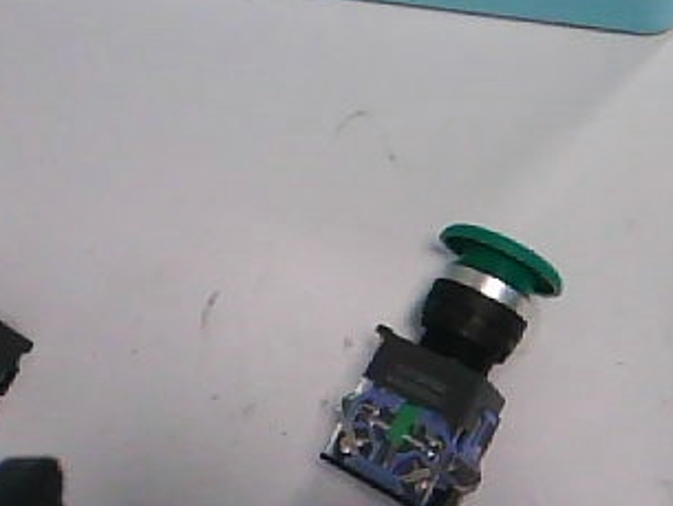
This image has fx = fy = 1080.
Prompt: Estimate, in the real 3D scene, the distance from the point at (226, 465) to the point at (649, 431). [cm] No need to be exact.
Response: Approx. 12 cm.

Prompt: How far away does the point at (649, 20) sit from the point where this was shot? [cm] No need to be exact.
Response: Approx. 33 cm.

Prompt: Give the depth of the point at (294, 215) relative to the camera. [cm] No need to be exact.
Response: Approx. 36 cm.

Prompt: What distance separates the point at (95, 476) from the point at (51, 32)? [cm] No need to be exact.
Response: Approx. 18 cm.

